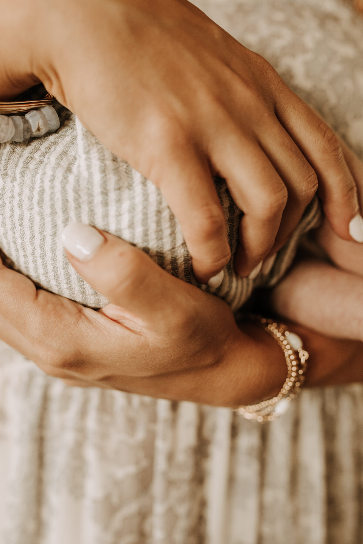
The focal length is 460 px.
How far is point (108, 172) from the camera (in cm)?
17.9
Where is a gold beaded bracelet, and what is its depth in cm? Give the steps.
Location: (292, 378)
Edge pixels: (269, 420), (285, 326)
Span in the image = sqrt((285 - 269)**2 + (420 - 326)**2) = 95 px
True span ~ 5.4 cm
Distance = focal length * true span / span in the image = 460 * 5.4 / 95 = 26.1 cm
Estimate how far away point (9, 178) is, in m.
0.193
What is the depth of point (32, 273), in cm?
20.5
